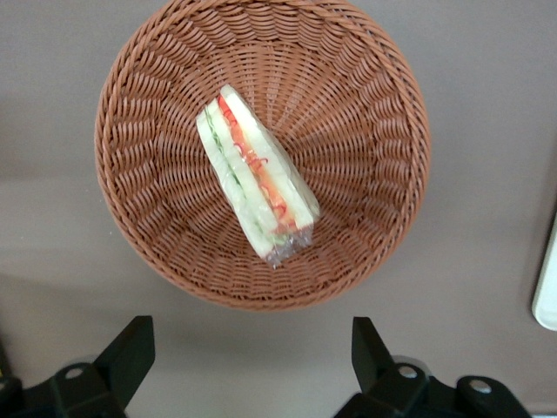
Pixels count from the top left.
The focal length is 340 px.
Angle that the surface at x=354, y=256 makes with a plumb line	31°
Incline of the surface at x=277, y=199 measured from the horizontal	40°
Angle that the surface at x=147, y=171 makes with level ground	60°
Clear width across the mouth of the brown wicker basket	27.5 cm
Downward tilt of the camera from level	70°
